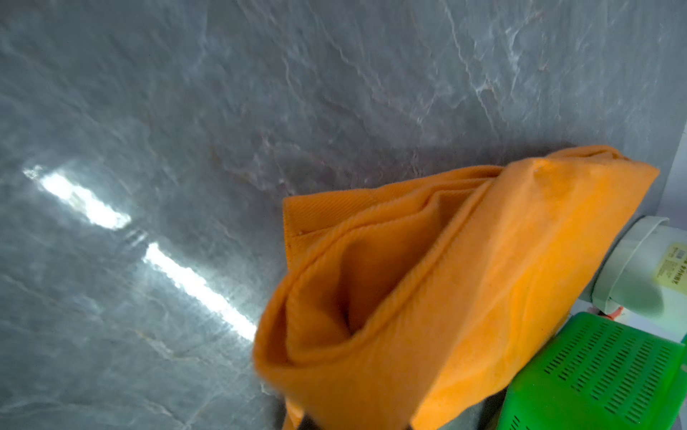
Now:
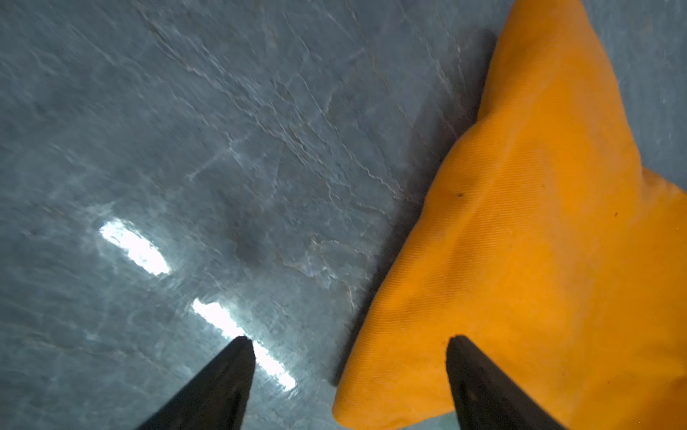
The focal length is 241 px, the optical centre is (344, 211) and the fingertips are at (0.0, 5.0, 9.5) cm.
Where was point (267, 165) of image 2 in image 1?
[189, 7]
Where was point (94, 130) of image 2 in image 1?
out of view
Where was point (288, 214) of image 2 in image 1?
[227, 94]
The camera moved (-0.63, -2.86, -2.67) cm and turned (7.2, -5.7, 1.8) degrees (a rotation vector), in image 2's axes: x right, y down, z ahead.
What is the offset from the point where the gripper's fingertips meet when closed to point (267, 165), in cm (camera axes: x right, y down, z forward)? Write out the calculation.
Match in image 1: (189, 7)
Lens distortion: small
With the camera's turn undone = (189, 7) rotated by (-7.2, 5.7, -1.8) degrees = (227, 67)
Parallax in y = 67 − 165 = -98 px
Pixels from centre = 67 − 211 = -144 px
Depth = (focal length × move down − pixels from centre × move ahead) / parallax = (241 × (-2.86) − (-144) × (-2.67)) / (-98) = (-689.26 − 384.48) / (-98) = -1073.74 / (-98) = 11.0 cm
Right of the camera = (x − centre x) × depth / focal length = (267 − 344) × 11.0 / 241 = -3.5 cm
Down from the camera = (y − centre y) × depth / focal length = (165 − 211) × 11.0 / 241 = -2.1 cm
From the fingertips = (right, down, depth) − fingertips = (-3.5, -2.1, 11.0) − (0.0, 5.0, 9.5) = (-3.5, -7.1, 1.5) cm
Between the fingers? no
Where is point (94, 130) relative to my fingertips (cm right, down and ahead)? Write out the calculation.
Match in image 1: out of view, so can't triangulate
Depth ≈ 9.0 cm
Right of the camera ≈ -9.4 cm
Down from the camera ≈ -2.8 cm
From the fingertips = (right, down, depth) − fingertips = (-9.4, -2.8, 9.0) − (0.0, 5.0, 9.5) = (-9.4, -7.8, -0.5) cm
Between the fingers? no
